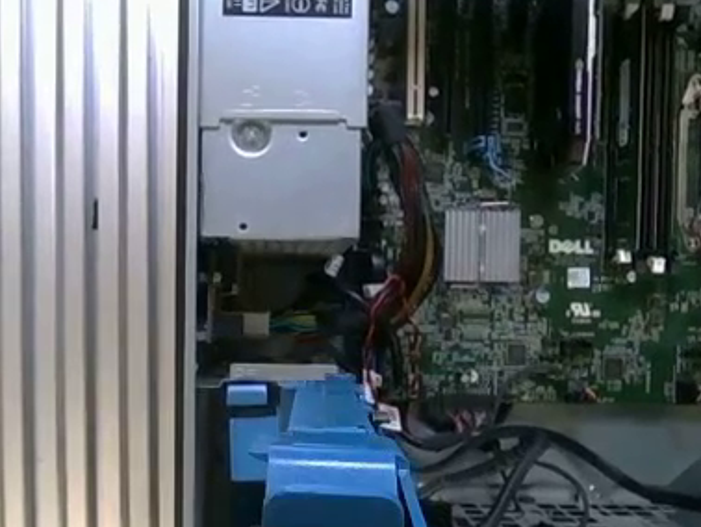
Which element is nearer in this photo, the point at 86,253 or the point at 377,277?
the point at 377,277

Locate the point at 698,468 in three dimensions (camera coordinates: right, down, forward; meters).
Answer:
(0.181, 0.108, 0.397)

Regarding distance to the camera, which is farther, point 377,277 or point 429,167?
point 429,167

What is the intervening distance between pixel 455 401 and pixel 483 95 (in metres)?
0.18

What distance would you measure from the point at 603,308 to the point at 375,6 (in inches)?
8.64

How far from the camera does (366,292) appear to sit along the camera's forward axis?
1.277 ft

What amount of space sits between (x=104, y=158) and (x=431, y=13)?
0.687 feet

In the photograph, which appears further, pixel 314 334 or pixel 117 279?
pixel 117 279

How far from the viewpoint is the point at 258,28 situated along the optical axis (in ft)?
0.94

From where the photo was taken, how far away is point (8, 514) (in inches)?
16.49

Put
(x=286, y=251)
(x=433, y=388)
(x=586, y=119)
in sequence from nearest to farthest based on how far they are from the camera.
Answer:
(x=286, y=251), (x=586, y=119), (x=433, y=388)

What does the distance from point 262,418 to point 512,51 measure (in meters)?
0.30

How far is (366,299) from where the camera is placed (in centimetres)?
37.8

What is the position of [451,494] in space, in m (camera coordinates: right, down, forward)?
(0.060, 0.138, 0.439)

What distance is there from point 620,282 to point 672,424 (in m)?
0.10

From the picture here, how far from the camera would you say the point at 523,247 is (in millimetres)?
446

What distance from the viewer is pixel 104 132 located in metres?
0.44

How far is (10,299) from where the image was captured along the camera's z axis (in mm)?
427

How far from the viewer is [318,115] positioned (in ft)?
0.95

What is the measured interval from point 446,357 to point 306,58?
212 mm

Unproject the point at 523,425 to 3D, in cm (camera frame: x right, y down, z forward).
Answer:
(10.3, 9.8, 44.7)

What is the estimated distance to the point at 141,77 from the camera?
44.8cm

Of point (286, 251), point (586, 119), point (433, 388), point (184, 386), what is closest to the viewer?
point (184, 386)
